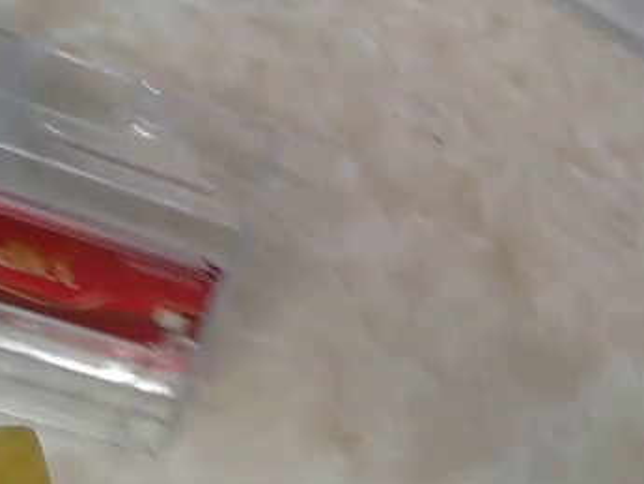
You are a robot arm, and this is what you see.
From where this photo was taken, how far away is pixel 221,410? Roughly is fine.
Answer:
13 inches.
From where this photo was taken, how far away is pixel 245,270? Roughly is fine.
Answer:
14 inches.
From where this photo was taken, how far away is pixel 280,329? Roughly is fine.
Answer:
14 inches.
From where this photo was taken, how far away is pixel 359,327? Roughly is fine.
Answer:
14 inches.
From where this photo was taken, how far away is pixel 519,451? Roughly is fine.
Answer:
14 inches.
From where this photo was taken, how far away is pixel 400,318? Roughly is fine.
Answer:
14 inches.
